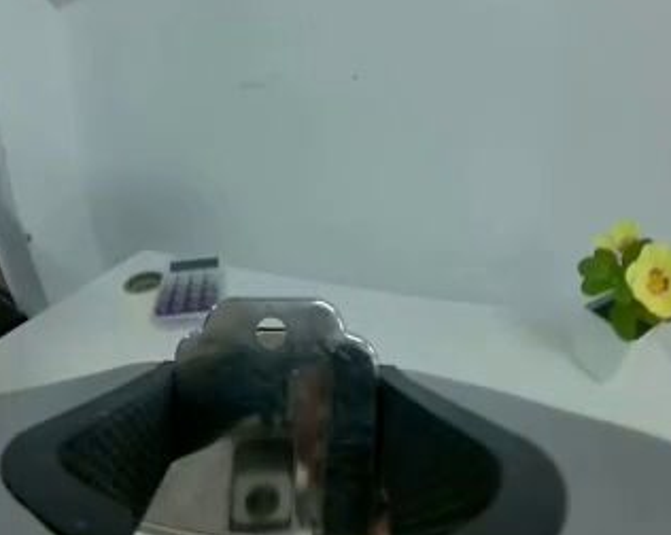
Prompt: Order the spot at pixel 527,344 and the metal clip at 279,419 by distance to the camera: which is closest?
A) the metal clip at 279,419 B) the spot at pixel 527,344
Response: A

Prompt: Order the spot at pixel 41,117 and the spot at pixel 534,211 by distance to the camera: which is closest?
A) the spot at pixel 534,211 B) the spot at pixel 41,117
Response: A

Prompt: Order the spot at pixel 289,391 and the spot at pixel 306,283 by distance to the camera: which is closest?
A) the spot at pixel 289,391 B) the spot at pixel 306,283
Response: A

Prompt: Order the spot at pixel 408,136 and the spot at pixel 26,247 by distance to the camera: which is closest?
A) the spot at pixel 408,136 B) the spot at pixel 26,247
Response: A

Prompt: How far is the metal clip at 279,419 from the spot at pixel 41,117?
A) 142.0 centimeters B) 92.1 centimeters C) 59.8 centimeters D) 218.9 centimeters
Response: B

